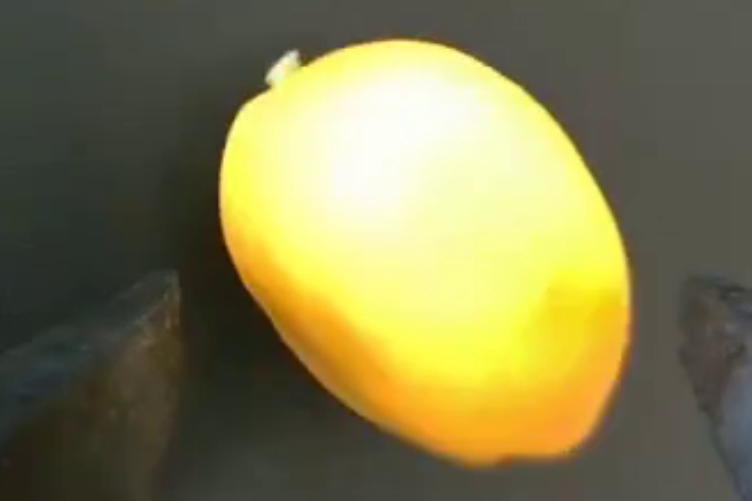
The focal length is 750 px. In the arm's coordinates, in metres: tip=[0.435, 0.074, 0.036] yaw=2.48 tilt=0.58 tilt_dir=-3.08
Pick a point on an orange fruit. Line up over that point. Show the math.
Orange fruit: at (424, 247)
Where the gripper would land: (438, 305)
Error right in the image ≈ -0.007 m
Error up in the image ≈ 0.009 m
Image right, in the arm's axes = (cos(yaw), sin(yaw)) = (cos(2.48), sin(2.48)) = (-0.789, 0.614)
Image up, in the arm's axes = (-sin(yaw), cos(yaw)) = (-0.614, -0.789)
Move = error right * image right + error up * image up = -0.007 * (-0.789, 0.614) + 0.009 * (-0.614, -0.789) = (0.000, -0.011) m
Target = tip + move = (0.435, 0.074) + (0.000, -0.011) = (0.435, 0.063) m
Length of the move = sqrt(0.000^2 + (-0.011)^2) = 0.011 m
Lined up to begin with (within 0.02 m)? 0.011 < 0.02, so yes
